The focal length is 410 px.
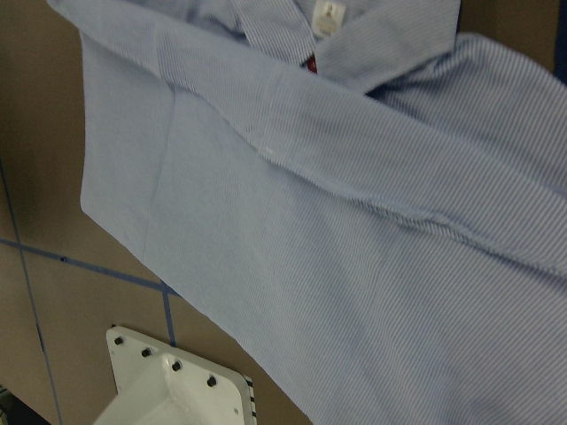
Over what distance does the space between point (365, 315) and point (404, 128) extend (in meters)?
0.153

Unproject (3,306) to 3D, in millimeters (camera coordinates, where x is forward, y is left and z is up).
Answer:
(817, 564, -192)

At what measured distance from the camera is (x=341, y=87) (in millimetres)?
293

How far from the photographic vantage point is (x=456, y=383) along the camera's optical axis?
30.1cm

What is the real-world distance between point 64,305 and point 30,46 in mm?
392

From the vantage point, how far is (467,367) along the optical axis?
296mm

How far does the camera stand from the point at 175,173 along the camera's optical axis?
1.376 feet

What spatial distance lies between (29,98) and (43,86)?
0.151ft

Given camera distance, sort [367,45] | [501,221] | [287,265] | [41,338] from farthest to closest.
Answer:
1. [41,338]
2. [287,265]
3. [367,45]
4. [501,221]

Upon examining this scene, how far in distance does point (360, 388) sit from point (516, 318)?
13.9 centimetres

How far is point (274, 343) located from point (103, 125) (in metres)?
0.301

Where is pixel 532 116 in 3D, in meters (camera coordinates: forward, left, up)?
(0.249, -0.151, 0.058)

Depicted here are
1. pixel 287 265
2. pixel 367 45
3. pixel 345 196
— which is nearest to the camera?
pixel 367 45

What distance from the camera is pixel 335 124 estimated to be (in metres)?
0.301

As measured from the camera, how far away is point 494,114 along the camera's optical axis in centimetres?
26.0

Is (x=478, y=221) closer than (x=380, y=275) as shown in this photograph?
Yes

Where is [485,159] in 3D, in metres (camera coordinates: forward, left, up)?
(0.256, -0.125, 0.032)

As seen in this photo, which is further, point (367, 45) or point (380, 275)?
point (380, 275)

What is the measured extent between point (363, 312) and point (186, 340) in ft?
0.889

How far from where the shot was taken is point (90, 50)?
1.450 ft

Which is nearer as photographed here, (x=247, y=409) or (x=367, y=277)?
(x=367, y=277)

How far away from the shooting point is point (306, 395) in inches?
14.93

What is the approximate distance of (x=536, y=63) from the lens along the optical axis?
0.240 metres
